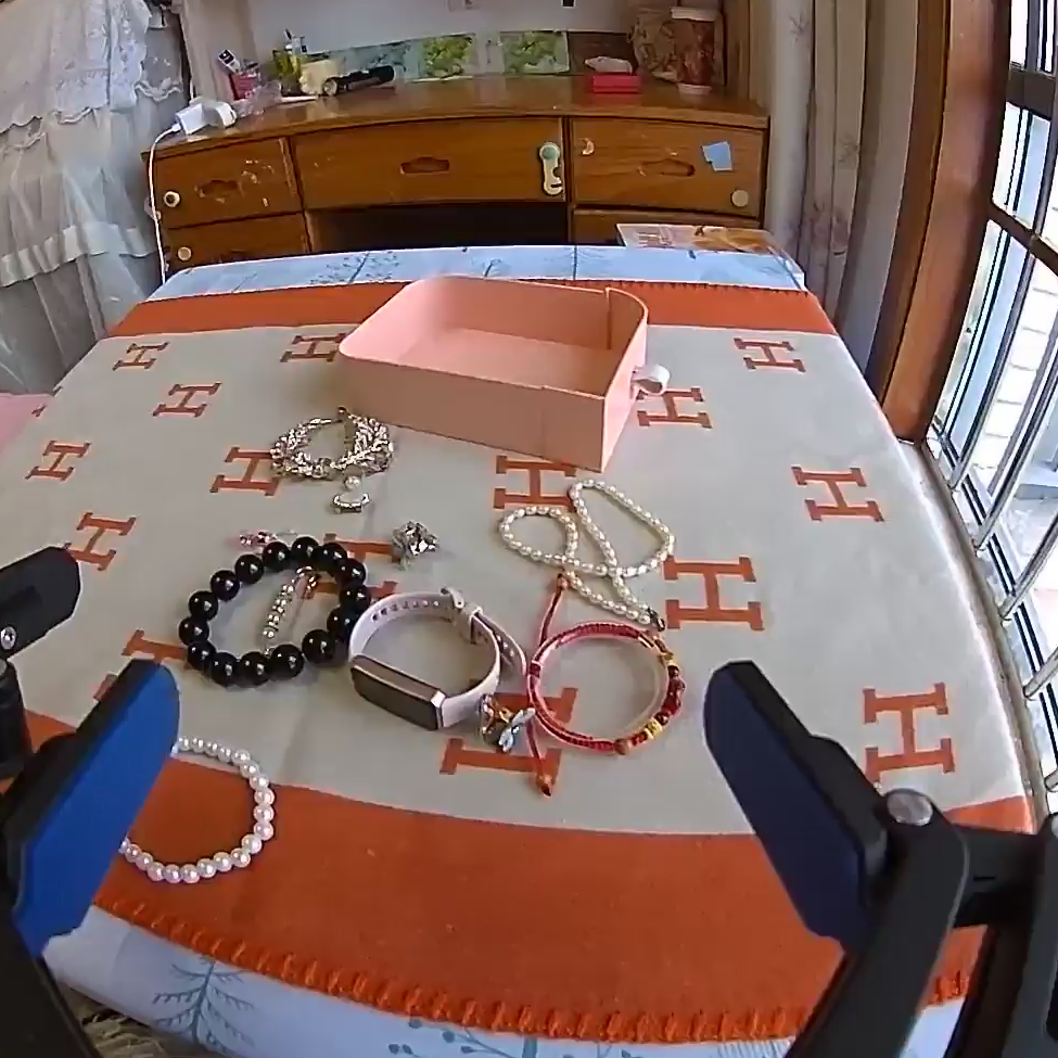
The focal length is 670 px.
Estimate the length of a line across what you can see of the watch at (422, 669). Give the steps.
Real size ≈ 6.0 cm
Edges: (385, 710), (480, 607)
Apparent size = √((480 − 385)² + (710 − 607)²) = 140 px
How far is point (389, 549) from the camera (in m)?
0.341
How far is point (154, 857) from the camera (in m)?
0.218
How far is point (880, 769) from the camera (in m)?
0.208
